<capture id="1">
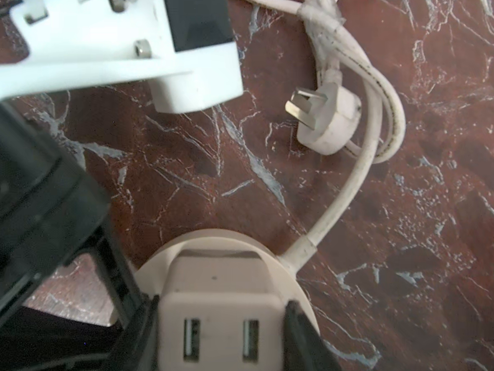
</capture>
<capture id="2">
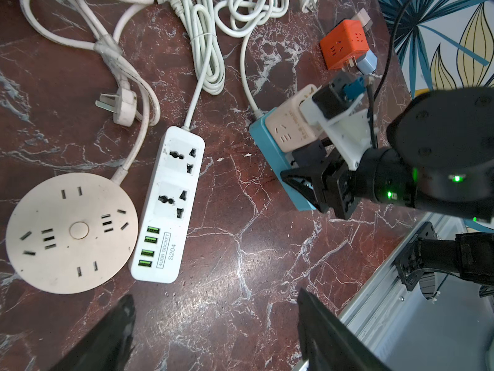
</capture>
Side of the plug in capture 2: left.
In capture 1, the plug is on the right.
